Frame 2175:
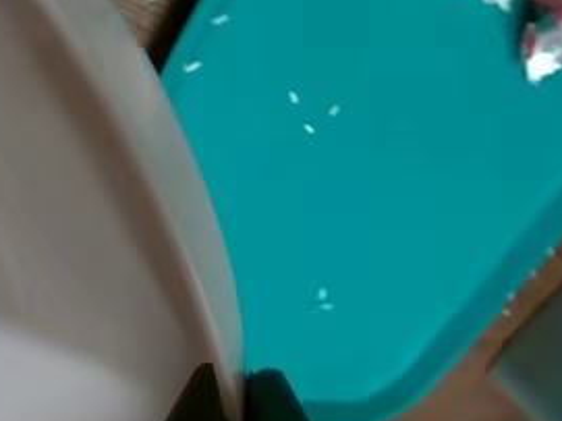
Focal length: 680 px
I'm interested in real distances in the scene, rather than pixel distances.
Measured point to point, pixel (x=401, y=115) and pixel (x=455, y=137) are 4.3 cm apart.
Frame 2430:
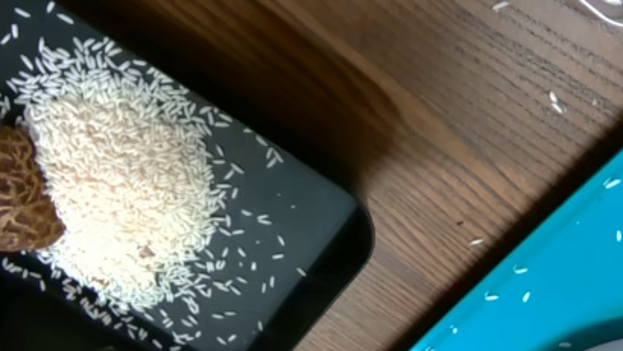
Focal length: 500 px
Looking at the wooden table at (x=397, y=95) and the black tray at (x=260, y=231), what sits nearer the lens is the wooden table.
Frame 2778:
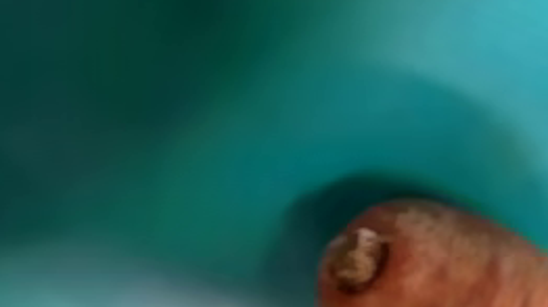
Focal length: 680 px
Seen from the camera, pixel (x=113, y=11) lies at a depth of 7.8 cm.
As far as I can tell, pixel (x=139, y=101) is 8.2 cm from the camera.
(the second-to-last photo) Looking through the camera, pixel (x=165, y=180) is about 25.2 cm away.
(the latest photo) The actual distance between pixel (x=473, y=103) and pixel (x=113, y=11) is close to 4.3 cm.
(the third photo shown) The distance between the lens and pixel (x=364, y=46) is 8.1 cm.
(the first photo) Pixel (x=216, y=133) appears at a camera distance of 28.4 cm.
